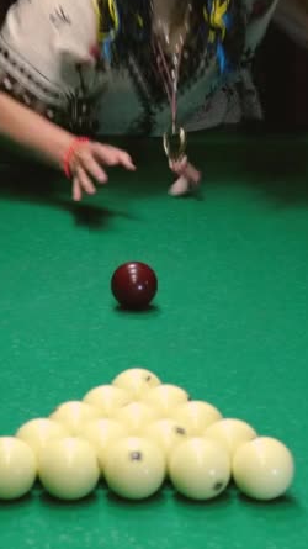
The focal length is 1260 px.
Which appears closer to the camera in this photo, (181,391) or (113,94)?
(181,391)

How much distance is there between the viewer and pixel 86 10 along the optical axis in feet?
7.91

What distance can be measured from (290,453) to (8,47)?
1594 millimetres

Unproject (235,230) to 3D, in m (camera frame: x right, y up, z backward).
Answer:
(0.14, 0.07, -2.11)

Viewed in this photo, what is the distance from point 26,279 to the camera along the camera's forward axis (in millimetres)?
1815

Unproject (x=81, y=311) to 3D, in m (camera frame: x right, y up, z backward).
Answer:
(-0.09, -0.05, -1.64)

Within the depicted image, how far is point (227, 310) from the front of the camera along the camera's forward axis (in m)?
1.64

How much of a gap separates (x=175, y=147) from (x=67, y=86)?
0.83 ft

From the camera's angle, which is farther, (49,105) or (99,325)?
(49,105)

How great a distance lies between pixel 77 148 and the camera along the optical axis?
2.21 metres

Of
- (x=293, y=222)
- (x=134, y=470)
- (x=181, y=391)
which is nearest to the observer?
(x=134, y=470)

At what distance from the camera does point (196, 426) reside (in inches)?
44.4

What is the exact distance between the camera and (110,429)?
1085 mm

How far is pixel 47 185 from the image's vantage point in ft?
8.10

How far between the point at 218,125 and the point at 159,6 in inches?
19.1

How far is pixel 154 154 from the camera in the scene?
2.63 meters

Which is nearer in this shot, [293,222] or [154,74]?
[293,222]

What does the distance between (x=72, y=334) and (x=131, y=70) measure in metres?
1.13

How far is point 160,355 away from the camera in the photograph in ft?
4.74

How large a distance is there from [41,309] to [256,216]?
666mm

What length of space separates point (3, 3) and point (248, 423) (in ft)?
15.1

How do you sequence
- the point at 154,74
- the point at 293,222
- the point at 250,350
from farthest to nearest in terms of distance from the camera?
the point at 154,74
the point at 293,222
the point at 250,350

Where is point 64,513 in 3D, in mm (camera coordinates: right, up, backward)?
(-71, -191, -1009)
